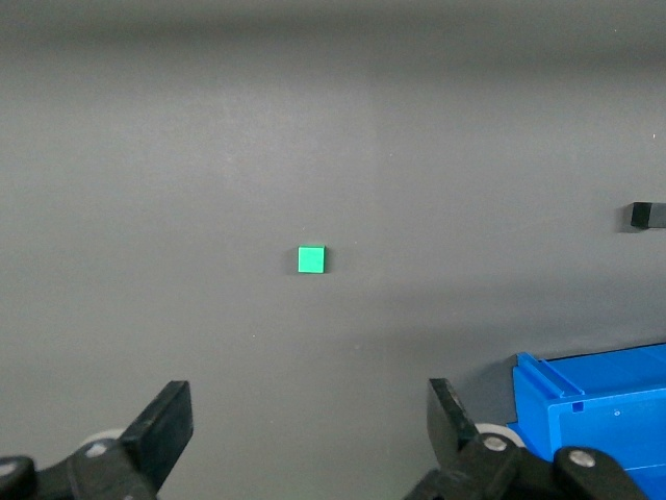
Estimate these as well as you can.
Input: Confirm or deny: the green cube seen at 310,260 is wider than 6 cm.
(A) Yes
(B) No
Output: (B)
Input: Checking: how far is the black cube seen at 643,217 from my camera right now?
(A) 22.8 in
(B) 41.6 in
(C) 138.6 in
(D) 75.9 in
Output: (A)
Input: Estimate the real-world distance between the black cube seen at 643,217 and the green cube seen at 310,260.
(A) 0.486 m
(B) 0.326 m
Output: (A)
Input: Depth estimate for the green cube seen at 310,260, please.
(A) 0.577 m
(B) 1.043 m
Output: (A)
